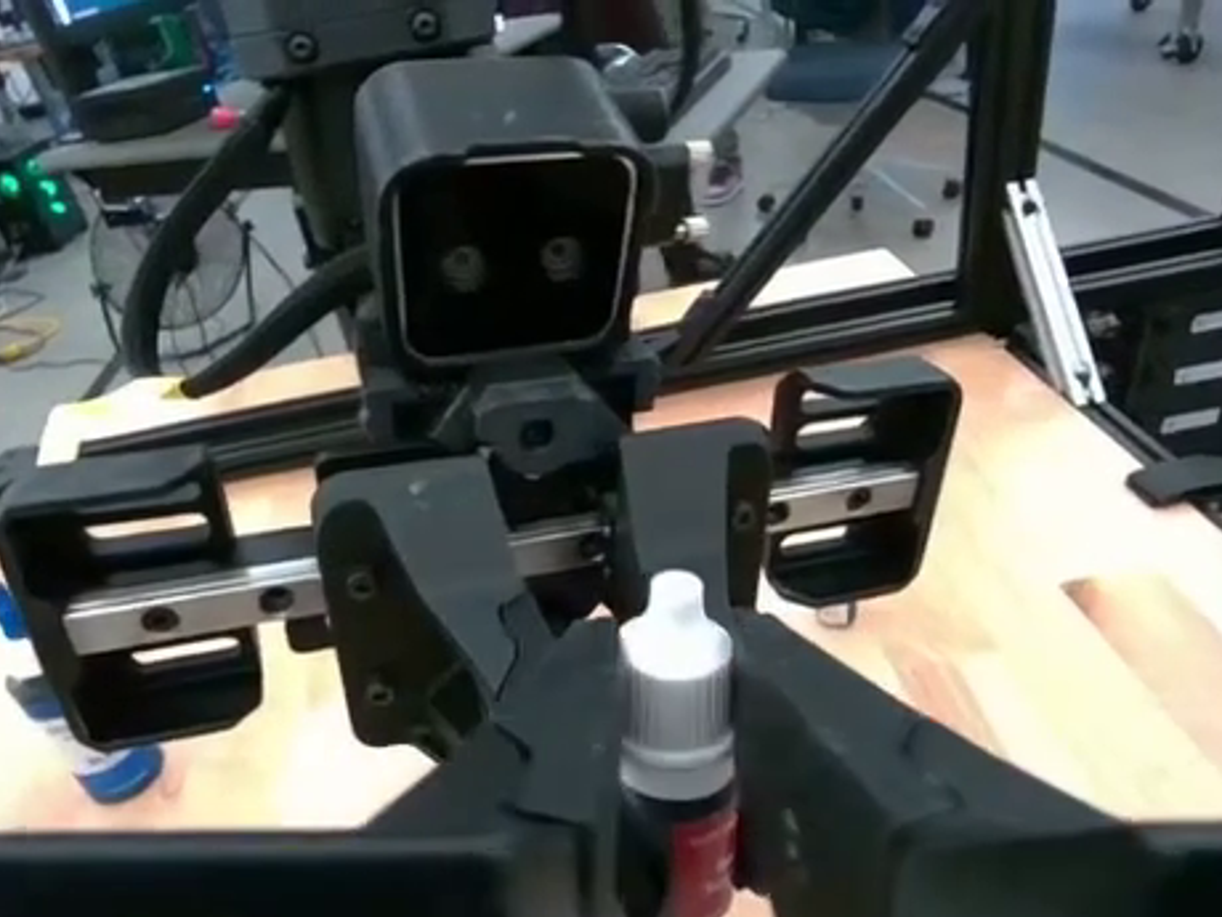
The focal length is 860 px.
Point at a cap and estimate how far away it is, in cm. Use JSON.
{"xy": [676, 647], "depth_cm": 9.8}
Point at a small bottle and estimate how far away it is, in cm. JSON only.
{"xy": [115, 774], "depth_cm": 36.7}
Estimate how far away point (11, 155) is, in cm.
369.0
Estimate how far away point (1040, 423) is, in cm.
49.7
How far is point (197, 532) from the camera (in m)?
0.161
